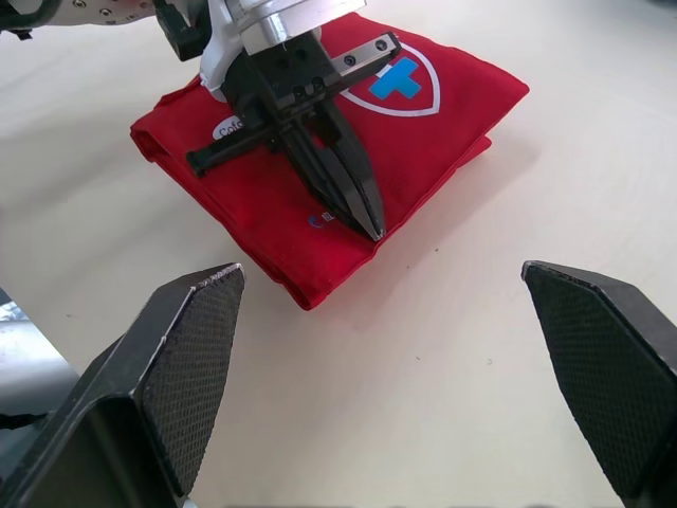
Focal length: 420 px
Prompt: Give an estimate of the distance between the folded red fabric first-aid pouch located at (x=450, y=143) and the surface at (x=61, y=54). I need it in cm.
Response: 34.4 centimetres

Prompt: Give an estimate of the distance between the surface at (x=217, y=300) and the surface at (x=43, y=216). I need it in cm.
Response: 24.5 centimetres

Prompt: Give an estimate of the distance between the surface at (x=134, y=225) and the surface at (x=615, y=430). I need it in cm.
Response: 25.9 centimetres

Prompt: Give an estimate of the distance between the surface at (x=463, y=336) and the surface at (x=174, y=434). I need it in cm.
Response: 16.7 centimetres

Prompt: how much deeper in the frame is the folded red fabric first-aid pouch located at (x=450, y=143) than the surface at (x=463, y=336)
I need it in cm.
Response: 3.4 centimetres

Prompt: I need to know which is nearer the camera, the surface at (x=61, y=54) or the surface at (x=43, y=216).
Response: the surface at (x=43, y=216)

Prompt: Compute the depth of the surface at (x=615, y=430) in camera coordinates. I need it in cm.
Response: 6.9 centimetres

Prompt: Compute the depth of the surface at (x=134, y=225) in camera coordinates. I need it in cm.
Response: 25.6 centimetres

